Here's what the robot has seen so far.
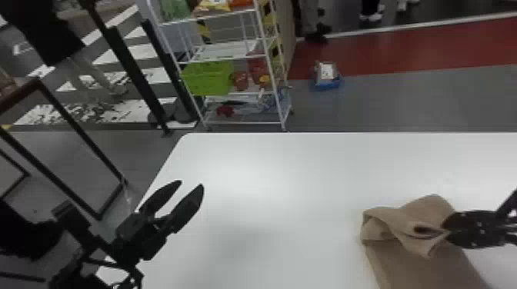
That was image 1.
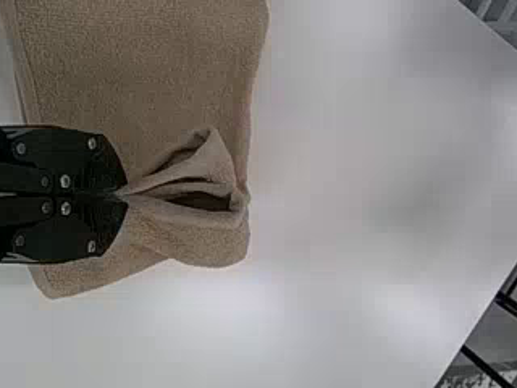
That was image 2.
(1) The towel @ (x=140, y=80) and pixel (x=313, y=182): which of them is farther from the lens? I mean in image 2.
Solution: Pixel (x=313, y=182)
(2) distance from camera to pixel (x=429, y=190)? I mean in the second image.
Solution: 18.6 inches
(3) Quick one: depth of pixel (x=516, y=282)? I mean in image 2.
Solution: 101.9 inches
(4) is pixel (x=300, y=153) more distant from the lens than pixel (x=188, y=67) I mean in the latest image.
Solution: Yes
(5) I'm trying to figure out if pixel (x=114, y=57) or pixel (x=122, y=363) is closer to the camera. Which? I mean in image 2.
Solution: Pixel (x=114, y=57)
